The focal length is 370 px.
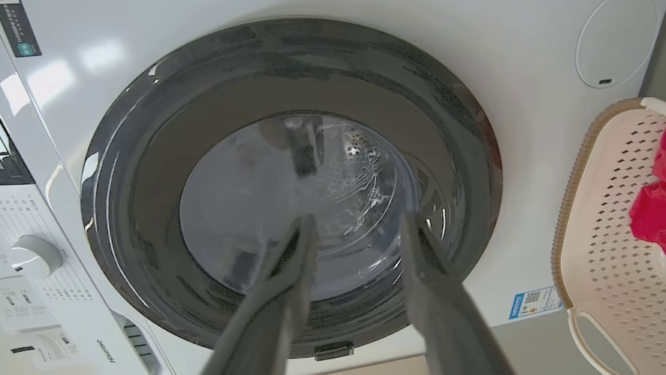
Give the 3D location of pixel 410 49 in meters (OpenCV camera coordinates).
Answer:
(0.078, -0.139, 0.370)

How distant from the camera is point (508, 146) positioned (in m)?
0.489

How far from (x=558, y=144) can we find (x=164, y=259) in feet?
1.838

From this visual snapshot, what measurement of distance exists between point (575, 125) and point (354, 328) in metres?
0.444

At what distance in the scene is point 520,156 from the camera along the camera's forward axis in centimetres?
49.9

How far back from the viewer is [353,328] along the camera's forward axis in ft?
1.940

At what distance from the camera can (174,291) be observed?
0.520 meters

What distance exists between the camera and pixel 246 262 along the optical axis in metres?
0.558

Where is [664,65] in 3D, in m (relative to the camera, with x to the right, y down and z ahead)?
(0.439, -0.162, 0.456)

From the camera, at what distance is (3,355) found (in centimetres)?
63.4

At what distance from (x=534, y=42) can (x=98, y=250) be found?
22.98 inches

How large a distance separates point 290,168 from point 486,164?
10.12 inches

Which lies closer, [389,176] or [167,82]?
[167,82]

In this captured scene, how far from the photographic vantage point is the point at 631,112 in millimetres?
389

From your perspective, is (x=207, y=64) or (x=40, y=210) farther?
(x=40, y=210)

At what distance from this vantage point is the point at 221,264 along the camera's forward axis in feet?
1.787

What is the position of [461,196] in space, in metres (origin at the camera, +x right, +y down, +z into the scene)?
(0.174, 0.012, 0.491)

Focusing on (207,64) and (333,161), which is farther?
(333,161)

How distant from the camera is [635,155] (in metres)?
0.433

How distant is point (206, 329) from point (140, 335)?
0.171m

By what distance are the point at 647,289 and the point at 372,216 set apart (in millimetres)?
401
